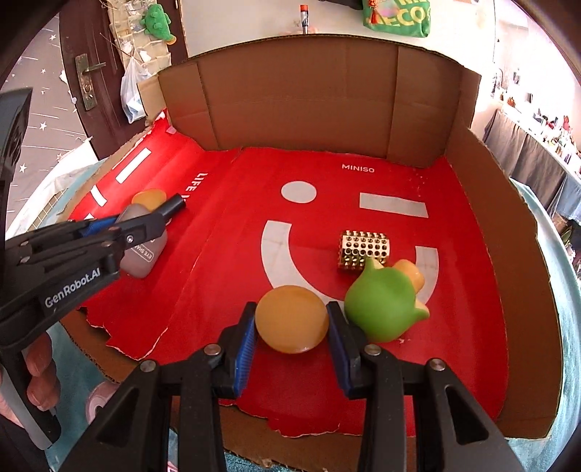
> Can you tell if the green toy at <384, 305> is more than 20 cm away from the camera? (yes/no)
No
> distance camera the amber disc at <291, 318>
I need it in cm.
~10.8 cm
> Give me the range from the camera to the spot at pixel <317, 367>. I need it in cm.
~11.0 cm
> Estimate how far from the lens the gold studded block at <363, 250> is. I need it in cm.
~13.1 cm
